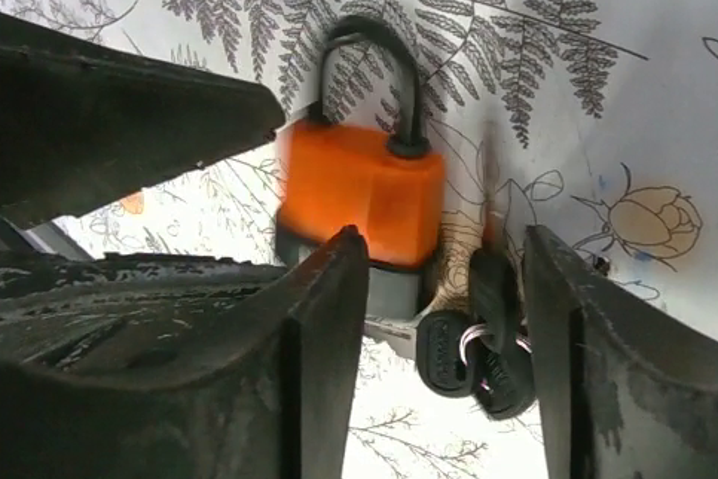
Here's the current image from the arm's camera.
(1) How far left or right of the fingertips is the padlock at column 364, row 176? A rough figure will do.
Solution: 2cm to the left.
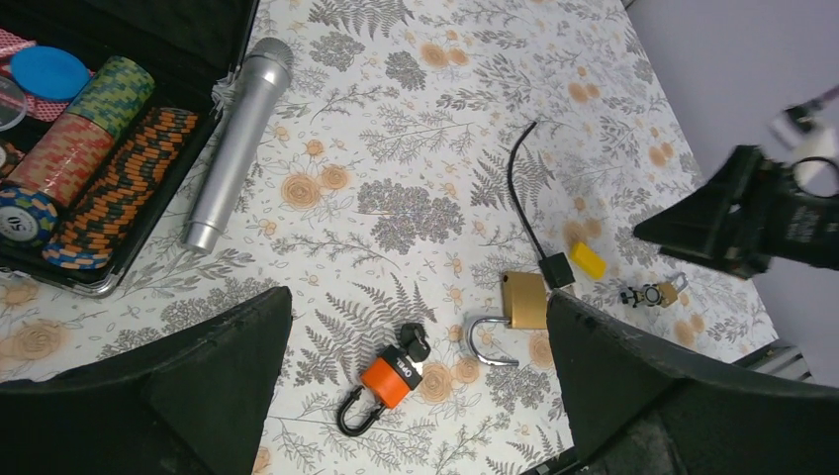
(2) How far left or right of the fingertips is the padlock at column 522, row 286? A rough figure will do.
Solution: 12cm to the right.
